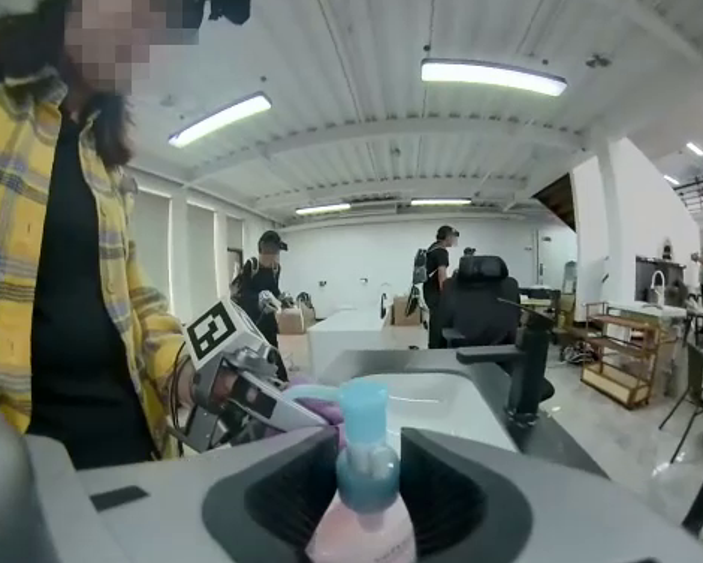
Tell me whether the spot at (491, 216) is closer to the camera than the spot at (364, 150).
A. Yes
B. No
B
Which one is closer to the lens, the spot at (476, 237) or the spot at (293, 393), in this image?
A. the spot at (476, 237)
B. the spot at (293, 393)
B
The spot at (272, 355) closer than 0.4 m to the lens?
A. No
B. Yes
B
